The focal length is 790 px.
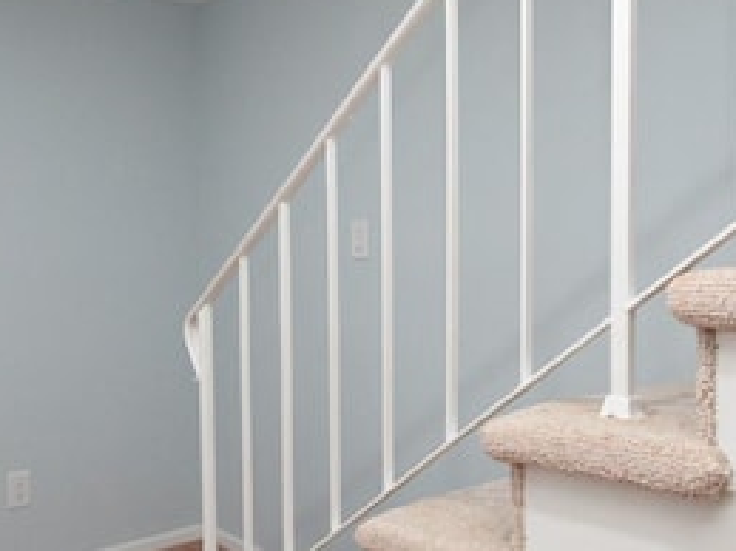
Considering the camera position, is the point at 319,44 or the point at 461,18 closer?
the point at 461,18

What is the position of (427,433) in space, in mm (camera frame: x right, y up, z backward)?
(181, -495, -2485)

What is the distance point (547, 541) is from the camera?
1078 mm

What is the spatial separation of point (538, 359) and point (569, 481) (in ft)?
3.79

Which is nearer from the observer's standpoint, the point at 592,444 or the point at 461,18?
the point at 592,444

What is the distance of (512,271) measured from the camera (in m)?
2.26

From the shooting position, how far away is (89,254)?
310 centimetres

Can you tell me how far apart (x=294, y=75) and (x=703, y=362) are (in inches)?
90.3

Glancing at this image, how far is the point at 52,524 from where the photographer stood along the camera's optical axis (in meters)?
3.03

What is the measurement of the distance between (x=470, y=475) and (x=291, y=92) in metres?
1.54

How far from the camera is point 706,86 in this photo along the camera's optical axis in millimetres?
1870

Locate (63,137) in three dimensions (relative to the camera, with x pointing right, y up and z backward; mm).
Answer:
(-1191, 537, -3008)

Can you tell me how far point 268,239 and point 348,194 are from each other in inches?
18.0

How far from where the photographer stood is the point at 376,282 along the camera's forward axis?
8.71 ft

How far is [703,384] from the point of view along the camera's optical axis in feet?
3.07

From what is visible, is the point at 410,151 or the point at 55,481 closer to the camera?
the point at 410,151

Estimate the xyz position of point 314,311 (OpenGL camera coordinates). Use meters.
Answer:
(-0.21, -0.13, -2.91)

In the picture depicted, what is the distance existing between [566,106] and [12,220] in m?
2.03

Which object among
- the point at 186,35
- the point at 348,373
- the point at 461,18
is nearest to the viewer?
the point at 461,18

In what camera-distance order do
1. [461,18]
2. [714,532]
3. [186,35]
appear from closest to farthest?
1. [714,532]
2. [461,18]
3. [186,35]

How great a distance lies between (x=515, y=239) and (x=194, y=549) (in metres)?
2.05

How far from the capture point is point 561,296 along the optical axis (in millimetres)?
2140

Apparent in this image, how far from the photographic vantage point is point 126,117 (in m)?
3.18
